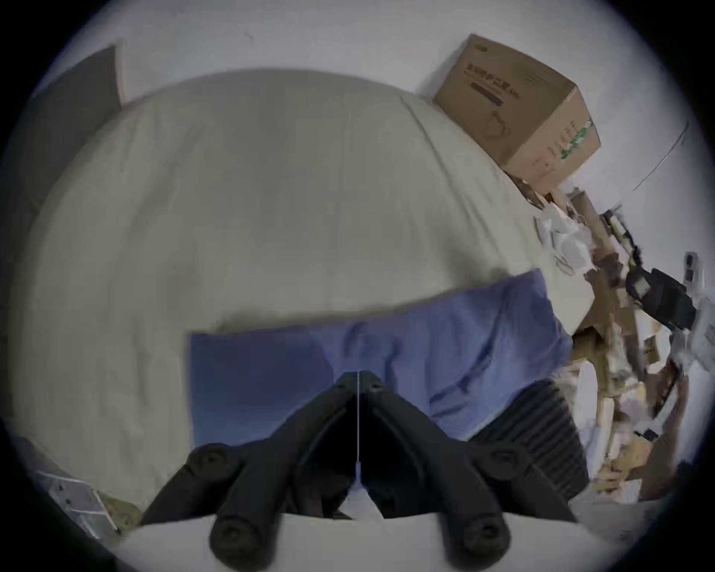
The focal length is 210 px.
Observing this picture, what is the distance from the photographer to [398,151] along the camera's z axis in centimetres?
33.2

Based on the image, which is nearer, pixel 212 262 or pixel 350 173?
pixel 212 262

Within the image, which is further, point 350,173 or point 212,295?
point 350,173

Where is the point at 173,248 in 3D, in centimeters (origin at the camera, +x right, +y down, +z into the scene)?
(-18.3, -3.8, 15.7)

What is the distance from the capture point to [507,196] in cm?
42.5

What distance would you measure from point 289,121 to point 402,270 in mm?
337

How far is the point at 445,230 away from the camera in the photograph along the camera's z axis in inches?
10.67

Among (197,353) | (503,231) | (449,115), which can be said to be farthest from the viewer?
(449,115)

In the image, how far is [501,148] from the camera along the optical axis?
0.566 metres

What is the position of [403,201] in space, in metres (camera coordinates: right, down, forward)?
(0.062, -0.117, 0.270)

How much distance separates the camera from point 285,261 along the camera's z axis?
0.615ft

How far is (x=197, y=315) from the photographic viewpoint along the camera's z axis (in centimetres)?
14.4

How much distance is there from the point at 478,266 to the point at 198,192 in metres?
0.374

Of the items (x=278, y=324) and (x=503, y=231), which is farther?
(x=503, y=231)

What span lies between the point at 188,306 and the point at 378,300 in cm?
17.4

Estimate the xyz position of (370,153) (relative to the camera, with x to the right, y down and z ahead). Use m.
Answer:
(0.020, -0.217, 0.302)

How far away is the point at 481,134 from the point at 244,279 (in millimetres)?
977

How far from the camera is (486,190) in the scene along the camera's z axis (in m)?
0.385

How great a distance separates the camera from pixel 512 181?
515 millimetres

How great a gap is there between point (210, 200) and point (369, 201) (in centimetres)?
19.2

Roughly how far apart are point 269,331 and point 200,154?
28.6cm

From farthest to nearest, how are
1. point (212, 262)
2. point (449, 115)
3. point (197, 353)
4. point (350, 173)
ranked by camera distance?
point (449, 115) > point (350, 173) > point (212, 262) > point (197, 353)

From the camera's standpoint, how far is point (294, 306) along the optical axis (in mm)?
173
